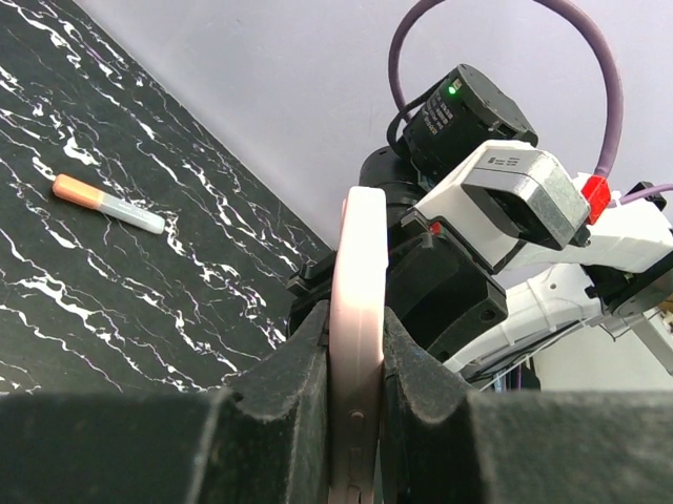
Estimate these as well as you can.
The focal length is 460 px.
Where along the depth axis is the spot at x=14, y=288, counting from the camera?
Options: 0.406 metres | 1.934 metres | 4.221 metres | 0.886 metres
0.406 metres

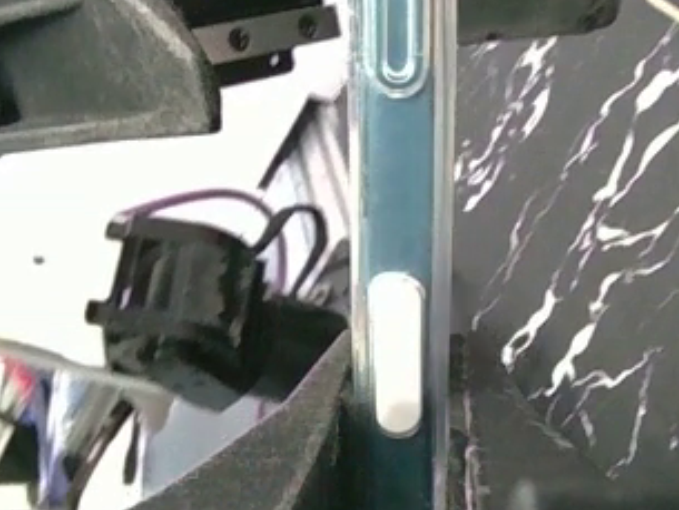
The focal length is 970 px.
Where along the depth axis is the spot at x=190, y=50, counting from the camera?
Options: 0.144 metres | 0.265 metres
0.144 metres

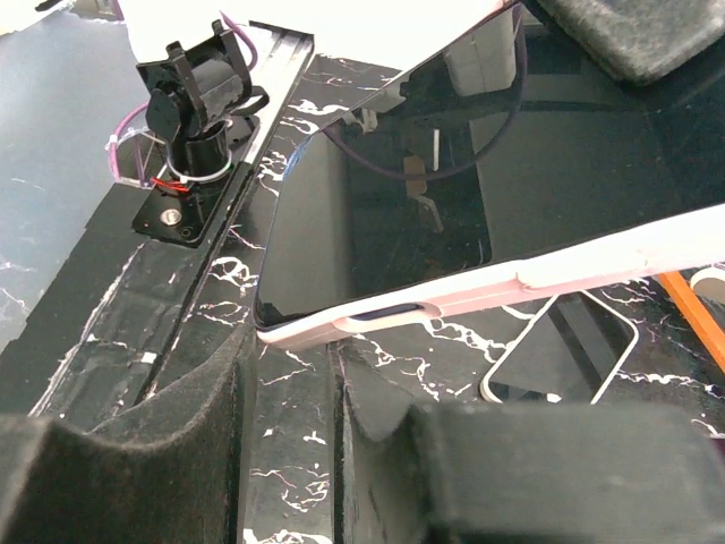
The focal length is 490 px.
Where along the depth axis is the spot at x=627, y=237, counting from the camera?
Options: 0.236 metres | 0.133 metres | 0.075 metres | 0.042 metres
0.075 metres

